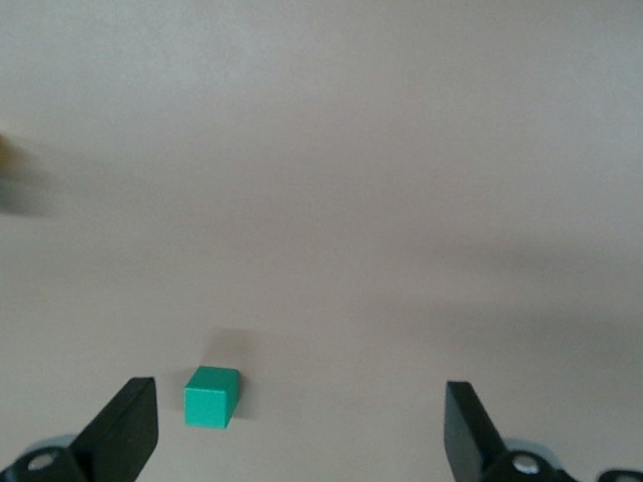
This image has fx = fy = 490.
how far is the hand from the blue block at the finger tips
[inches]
17.3 in

